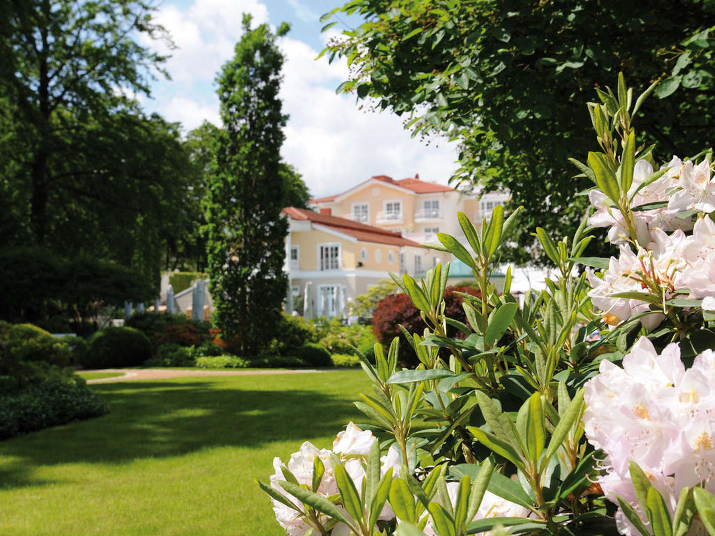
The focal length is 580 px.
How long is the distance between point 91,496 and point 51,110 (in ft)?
68.6

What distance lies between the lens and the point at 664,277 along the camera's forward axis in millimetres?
984

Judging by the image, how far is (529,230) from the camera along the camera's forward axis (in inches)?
393

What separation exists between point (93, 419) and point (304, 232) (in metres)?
26.2

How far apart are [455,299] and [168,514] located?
24.0 ft

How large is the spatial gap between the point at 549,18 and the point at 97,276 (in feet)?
57.6

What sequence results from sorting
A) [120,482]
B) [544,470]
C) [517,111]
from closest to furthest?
[544,470] → [517,111] → [120,482]

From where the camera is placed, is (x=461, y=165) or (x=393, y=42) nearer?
(x=393, y=42)

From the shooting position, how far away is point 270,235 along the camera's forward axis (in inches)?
706

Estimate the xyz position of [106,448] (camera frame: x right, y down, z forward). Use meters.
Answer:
(-2.97, 2.14, 6.91)

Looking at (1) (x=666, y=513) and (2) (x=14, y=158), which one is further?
(2) (x=14, y=158)

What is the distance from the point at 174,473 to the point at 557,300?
18.0 ft

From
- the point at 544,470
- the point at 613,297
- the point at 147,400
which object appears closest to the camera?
the point at 544,470

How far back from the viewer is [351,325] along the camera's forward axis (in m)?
19.8

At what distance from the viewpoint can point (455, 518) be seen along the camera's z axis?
2.29 ft

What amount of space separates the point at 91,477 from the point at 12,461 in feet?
4.19

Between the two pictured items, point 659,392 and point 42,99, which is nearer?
point 659,392

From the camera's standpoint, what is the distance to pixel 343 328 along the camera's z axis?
19609mm

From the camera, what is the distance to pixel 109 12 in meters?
23.0

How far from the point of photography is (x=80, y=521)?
15.1 ft

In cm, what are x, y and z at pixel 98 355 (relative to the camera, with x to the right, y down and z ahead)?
(-755, 255, 1700)

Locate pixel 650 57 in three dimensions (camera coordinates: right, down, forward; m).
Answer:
(2.32, -1.67, 4.63)

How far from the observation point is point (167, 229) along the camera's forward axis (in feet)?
75.7
